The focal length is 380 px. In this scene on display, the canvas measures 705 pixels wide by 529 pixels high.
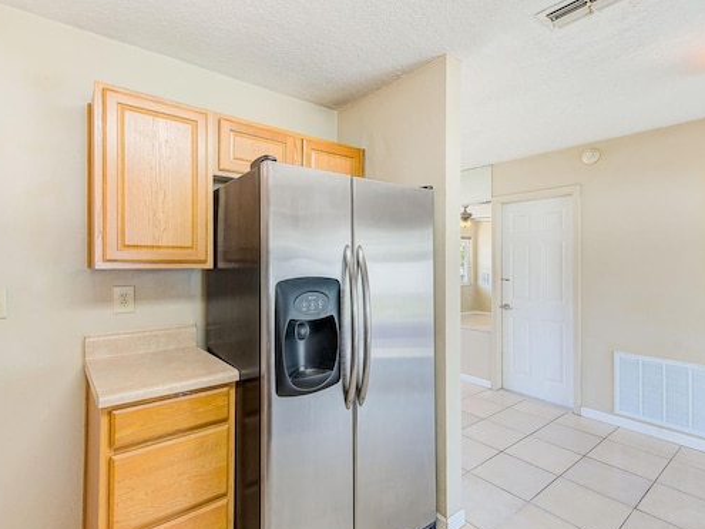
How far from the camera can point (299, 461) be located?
1.51 meters

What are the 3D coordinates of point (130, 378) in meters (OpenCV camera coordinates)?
(-0.85, 0.44, 1.50)

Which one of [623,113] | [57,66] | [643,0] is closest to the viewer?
[643,0]

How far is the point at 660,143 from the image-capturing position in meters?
2.87

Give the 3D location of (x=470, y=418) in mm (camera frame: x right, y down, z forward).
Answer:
(1062, 1371, 3337)

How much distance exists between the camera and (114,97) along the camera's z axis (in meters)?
1.61

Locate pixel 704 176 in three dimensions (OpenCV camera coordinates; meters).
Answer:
(2.61, -0.65, 2.67)

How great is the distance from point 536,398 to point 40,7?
14.8 ft

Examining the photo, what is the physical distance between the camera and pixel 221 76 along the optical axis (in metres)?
2.19

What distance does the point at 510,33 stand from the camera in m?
1.74

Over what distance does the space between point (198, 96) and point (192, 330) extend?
4.21 ft

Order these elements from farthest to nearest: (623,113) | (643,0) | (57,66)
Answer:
(623,113), (57,66), (643,0)

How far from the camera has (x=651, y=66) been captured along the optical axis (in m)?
1.99

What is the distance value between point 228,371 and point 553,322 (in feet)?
10.4

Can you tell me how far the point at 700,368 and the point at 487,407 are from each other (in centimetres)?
166

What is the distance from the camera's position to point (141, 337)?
193 cm

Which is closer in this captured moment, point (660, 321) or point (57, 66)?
point (57, 66)

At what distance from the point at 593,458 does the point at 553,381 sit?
102 cm

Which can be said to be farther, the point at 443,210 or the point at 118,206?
the point at 443,210

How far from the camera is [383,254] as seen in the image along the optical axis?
5.74 feet

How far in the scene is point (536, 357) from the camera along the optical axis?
12.2 ft

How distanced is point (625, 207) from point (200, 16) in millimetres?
3321

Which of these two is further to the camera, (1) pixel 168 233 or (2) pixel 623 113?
(2) pixel 623 113
